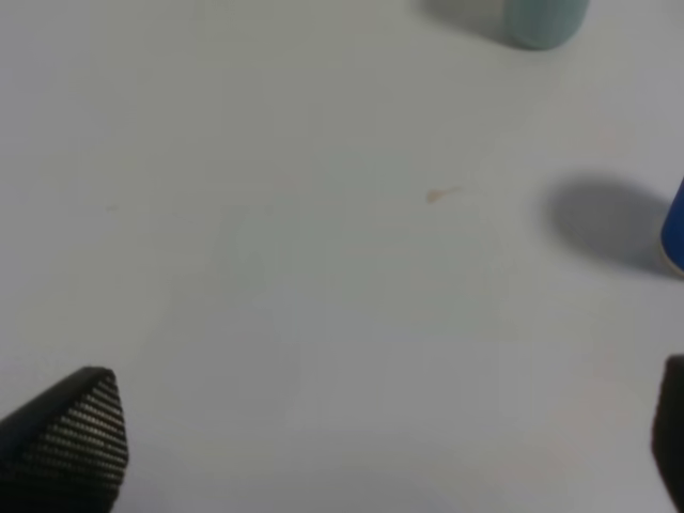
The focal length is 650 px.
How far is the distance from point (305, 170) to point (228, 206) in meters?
0.061

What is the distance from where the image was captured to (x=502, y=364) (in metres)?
0.369

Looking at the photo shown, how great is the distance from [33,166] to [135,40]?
150 millimetres

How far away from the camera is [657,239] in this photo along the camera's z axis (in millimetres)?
409

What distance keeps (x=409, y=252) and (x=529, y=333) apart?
0.292ft

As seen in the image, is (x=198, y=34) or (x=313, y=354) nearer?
(x=313, y=354)

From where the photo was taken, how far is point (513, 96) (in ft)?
1.630

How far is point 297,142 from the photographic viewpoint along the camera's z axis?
0.477 m

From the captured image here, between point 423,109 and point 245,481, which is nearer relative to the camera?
point 245,481

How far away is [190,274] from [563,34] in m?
0.334

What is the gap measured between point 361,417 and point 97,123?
307mm

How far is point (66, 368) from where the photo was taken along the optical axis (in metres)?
0.377

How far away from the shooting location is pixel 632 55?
0.519 m

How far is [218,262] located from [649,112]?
1.077 feet

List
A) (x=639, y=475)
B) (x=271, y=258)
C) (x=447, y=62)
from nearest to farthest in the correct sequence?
(x=639, y=475) → (x=271, y=258) → (x=447, y=62)

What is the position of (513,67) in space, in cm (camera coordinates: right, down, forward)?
(13.6, -14.6, 51.7)

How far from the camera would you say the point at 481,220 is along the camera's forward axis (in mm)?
429

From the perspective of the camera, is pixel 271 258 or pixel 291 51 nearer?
pixel 271 258

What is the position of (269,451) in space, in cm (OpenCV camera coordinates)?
(-3.7, 10.4, 34.2)

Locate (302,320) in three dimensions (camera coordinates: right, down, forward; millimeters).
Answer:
(-23, 41, 391)

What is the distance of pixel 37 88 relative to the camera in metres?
0.523

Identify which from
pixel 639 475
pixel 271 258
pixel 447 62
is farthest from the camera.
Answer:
pixel 447 62

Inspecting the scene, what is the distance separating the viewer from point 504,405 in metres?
0.355
